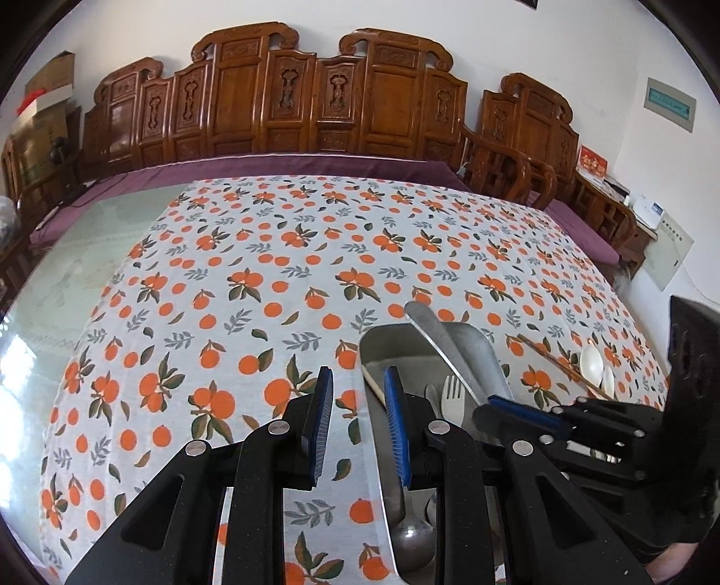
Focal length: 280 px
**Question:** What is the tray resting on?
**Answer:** A white tablecloth with an orange fruit print

**Question:** Which would the camera see as farther away: the metal tray at [383, 342] or the metal spoon at [410, 536]? Tell me briefly.
**Answer:** the metal tray

**Question:** How much further away from here is pixel [558, 271] than pixel [451, 304]? A rough figure will do. Tell me briefly.
**Answer:** About 11 centimeters.

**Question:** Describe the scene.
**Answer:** A table covered with a white cloth printed with oranges and leaves holds a grey metal tray of utensils, with more utensils lying to its right. Black gripper parts reach in from the bottom and right, and one gripper holds a flat-handled metal utensil over the tray. Carved wooden seating with purple cushions stands behind the table against a white wall.

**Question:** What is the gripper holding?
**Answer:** The gripper on the right is holding a metal utensil with a wide, flat handle.

**Question:** Which of the two, pixel [251, 119] or the point at [432, 333], is further from the camera? Tell me briefly.
**Answer:** pixel [251, 119]

